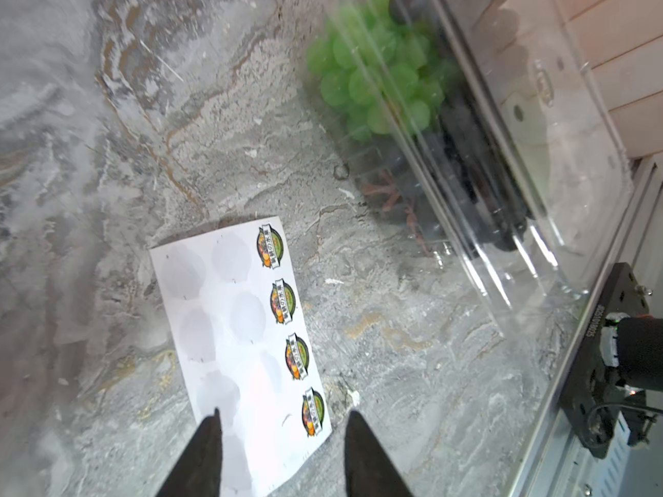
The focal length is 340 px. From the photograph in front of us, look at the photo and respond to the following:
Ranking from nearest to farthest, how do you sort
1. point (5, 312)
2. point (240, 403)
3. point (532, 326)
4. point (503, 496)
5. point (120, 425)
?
point (5, 312) < point (120, 425) < point (240, 403) < point (503, 496) < point (532, 326)

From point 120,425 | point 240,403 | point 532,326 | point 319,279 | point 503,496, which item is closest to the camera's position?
point 120,425

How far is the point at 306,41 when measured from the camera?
217 millimetres

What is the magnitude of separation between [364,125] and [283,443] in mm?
163

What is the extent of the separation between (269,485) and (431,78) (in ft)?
0.692

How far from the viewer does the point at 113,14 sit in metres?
0.150

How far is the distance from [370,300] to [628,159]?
1.751 feet

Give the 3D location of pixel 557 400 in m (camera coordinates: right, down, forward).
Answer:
(0.190, 0.121, 0.335)

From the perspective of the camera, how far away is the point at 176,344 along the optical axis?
0.508ft

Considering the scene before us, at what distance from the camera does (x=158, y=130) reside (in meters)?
0.158

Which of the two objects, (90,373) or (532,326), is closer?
(90,373)

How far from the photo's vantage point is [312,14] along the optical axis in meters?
0.222

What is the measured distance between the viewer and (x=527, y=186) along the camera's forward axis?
0.208 meters

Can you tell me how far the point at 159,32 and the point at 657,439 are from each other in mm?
588

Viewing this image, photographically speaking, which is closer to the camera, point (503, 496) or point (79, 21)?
point (79, 21)

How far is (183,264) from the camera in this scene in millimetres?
159

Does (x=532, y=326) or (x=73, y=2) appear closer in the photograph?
(x=73, y=2)

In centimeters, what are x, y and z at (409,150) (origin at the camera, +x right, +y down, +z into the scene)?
(3.8, -4.7, 18.2)

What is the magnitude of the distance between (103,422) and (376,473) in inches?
4.84

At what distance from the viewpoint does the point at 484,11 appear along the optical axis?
190 mm

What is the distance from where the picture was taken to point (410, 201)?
0.649 ft

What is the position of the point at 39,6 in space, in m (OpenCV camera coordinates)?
(-0.130, -0.101, 0.132)

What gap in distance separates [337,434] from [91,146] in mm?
190
